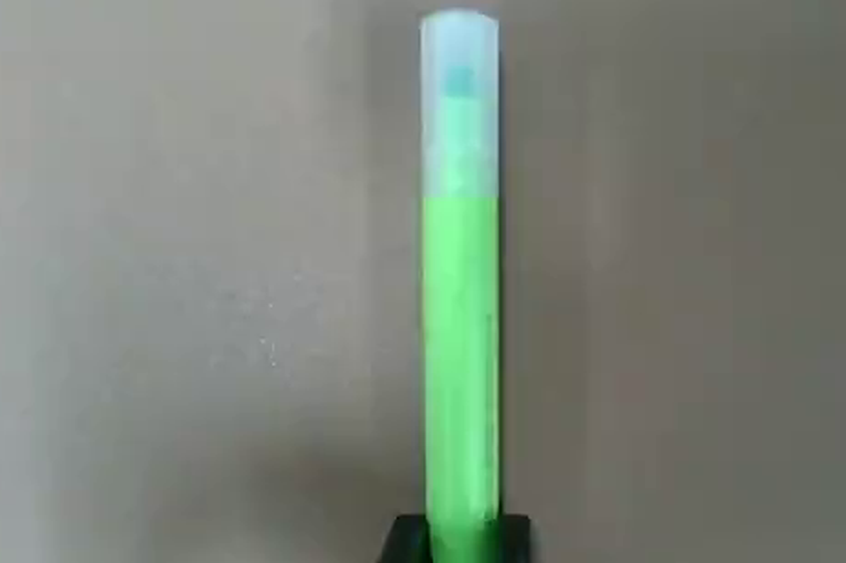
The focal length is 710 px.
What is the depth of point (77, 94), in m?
0.144
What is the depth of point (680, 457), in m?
0.160
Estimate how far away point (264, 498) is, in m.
0.157
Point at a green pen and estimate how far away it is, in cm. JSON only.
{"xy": [459, 333], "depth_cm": 13.8}
